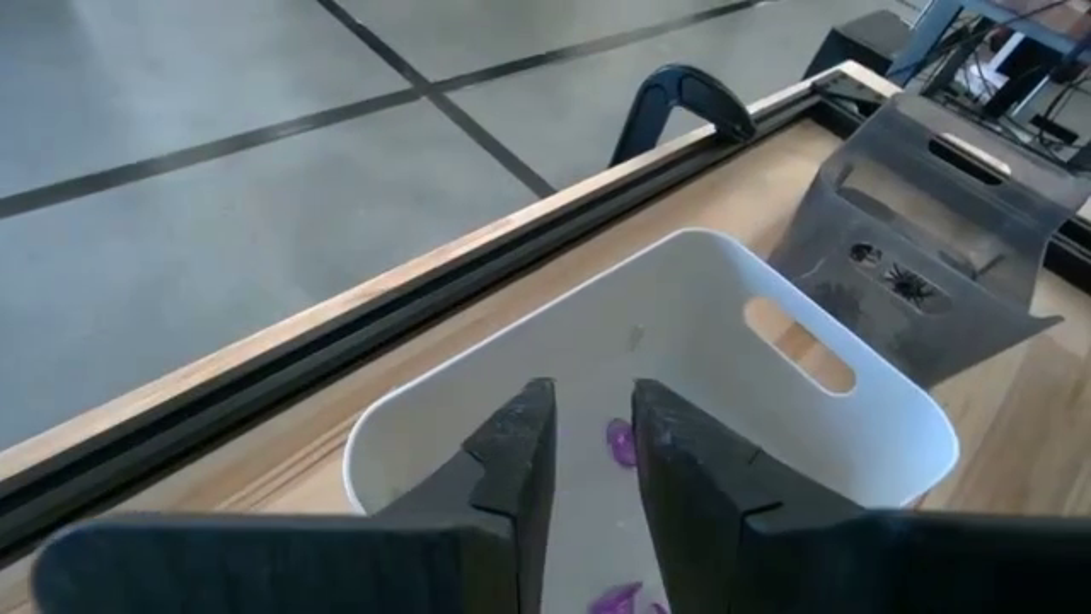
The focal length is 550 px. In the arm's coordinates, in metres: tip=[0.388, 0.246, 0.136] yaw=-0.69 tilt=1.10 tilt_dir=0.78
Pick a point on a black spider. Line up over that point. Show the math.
Black spider: pixel (907, 282)
Spot straight below the gripper: (507, 599)
Offset right in the picture ≈ 0.201 m
Offset up in the picture ≈ 0.151 m
Picture right, in the arm's axes = (cos(yaw), sin(yaw)) = (cos(-0.69), sin(-0.69)) = (0.771, -0.637)
Picture up, in the arm's axes = (-sin(yaw), cos(yaw)) = (0.637, 0.771)
Move = offset right × picture right + offset up × picture up = 0.201 × (0.771, -0.637) + 0.151 × (0.637, 0.771) = (0.251, -0.012) m
New position = tip + move = (0.388, 0.246) + (0.251, -0.012) = (0.639, 0.234) m
Length of the move = √(0.251² + (-0.012)²) = 0.251 m
Lined up before moving (within 0.02 m)? 0.251 ≥ 0.02, so no
